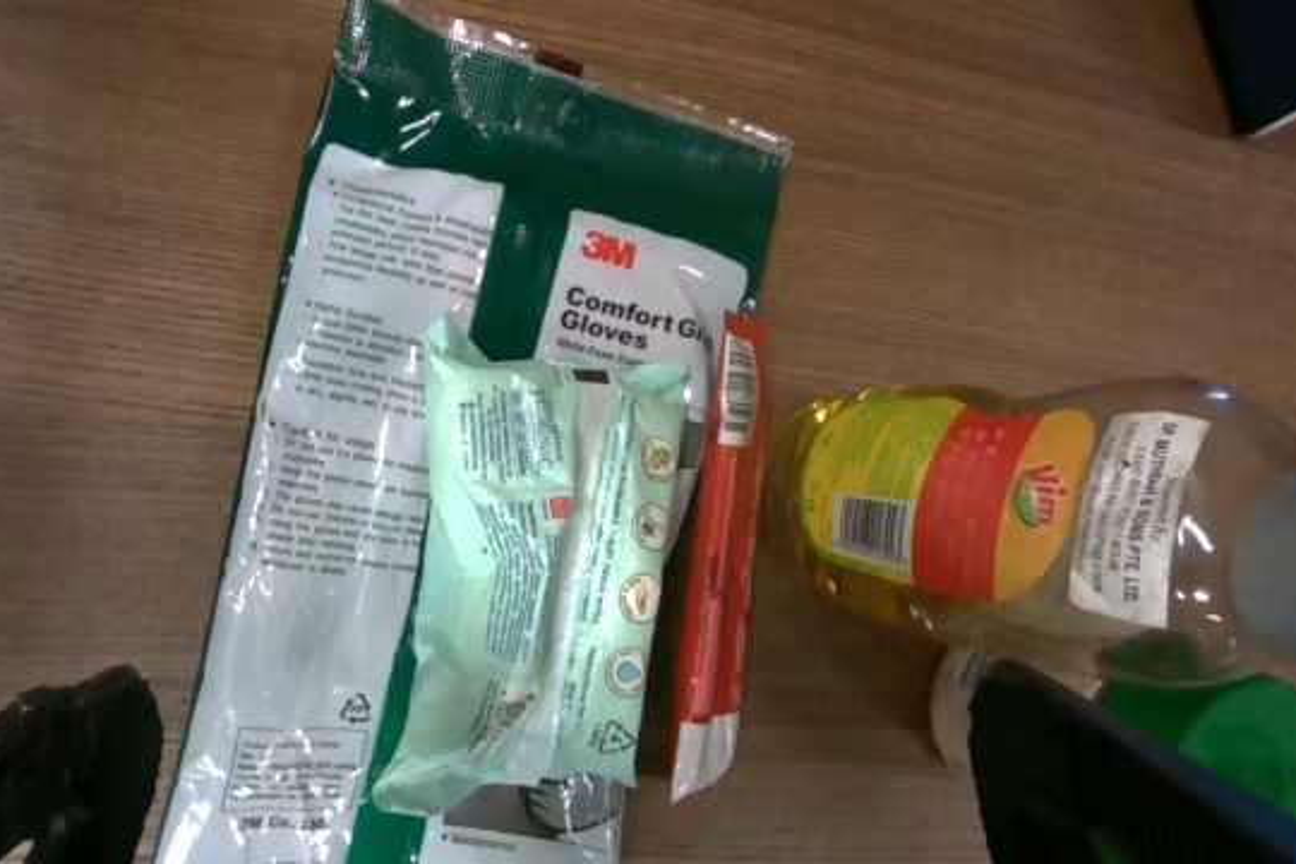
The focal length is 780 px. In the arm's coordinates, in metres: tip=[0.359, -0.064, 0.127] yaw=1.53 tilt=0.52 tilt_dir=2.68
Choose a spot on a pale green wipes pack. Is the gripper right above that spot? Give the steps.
Pale green wipes pack: pixel (555, 435)
Spot straight below the gripper: (468, 571)
Gap right in the image ≈ 0.021 m
Gap up in the image ≈ 0.035 m
Image right, in the arm's axes = (cos(yaw), sin(yaw)) = (cos(1.53), sin(1.53)) = (0.041, 0.999)
Image up, in the arm's axes = (-sin(yaw), cos(yaw)) = (-0.999, 0.041)
Move = gap right · image right + gap up · image up = 0.021 · (0.041, 0.999) + 0.035 · (-0.999, 0.041) = (-0.034, 0.022) m
Goal = tip + move = (0.359, -0.064) + (-0.034, 0.022) = (0.325, -0.042) m
Distance to move = √((-0.034)² + 0.022²) = 0.040 m
Lined up (within 0.02 m)? 0.040 ≥ 0.02, so no
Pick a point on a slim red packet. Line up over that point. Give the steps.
Slim red packet: pixel (716, 615)
Spot straight below the gripper: (468, 571)
Gap right in the image ≈ 0.076 m
Gap up in the image ≈ -0.018 m
Image right, in the arm's axes = (cos(yaw), sin(yaw)) = (cos(1.53), sin(1.53)) = (0.041, 0.999)
Image up, in the arm's axes = (-sin(yaw), cos(yaw)) = (-0.999, 0.041)
Move = gap right · image right + gap up · image up = 0.076 · (0.041, 0.999) + (-0.018) · (-0.999, 0.041) = (0.021, 0.075) m
Goal = tip + move = (0.359, -0.064) + (0.021, 0.075) = (0.380, 0.011) m
Distance to move = √(0.021² + 0.075²) = 0.078 m
Lined up already (within 0.02 m)? 0.078 ≥ 0.02, so no
